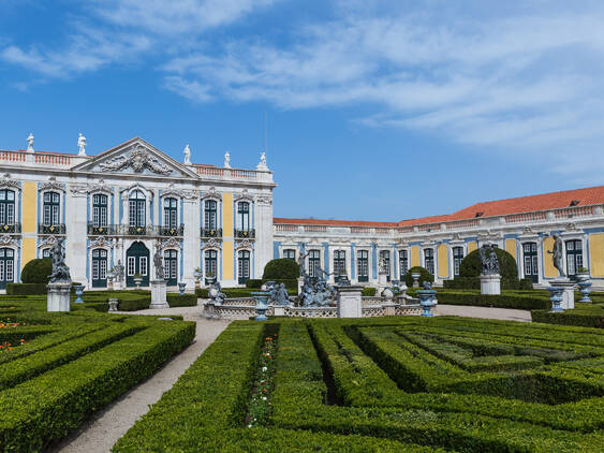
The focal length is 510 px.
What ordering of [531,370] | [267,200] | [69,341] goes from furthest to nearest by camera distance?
[267,200] > [69,341] > [531,370]

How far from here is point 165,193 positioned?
1221 inches

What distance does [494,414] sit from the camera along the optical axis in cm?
419

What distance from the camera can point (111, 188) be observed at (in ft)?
97.6

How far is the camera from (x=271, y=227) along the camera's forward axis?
33.6m

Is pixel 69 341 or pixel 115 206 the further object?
pixel 115 206

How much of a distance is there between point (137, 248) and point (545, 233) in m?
22.9

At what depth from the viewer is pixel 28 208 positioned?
1102 inches

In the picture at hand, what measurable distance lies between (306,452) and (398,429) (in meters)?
0.82

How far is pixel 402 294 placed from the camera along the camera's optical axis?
17446mm

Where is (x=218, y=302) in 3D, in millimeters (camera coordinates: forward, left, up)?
(14742, 2450, -2208)

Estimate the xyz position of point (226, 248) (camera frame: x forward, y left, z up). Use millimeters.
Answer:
(32458, 4839, -1414)

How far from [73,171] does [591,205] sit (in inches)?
1083

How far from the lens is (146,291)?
24267 millimetres

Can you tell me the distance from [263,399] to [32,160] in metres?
27.7

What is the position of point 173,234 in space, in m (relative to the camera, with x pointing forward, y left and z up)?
(31.01, 7.94, -0.50)

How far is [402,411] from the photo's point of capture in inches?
169

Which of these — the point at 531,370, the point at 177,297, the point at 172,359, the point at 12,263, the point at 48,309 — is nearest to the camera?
the point at 531,370

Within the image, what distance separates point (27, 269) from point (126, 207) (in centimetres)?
700

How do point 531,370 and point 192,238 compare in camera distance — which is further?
point 192,238

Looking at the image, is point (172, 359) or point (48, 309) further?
point (48, 309)

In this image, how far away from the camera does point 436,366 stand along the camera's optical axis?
19.2 feet

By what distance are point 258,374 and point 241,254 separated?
2617 cm
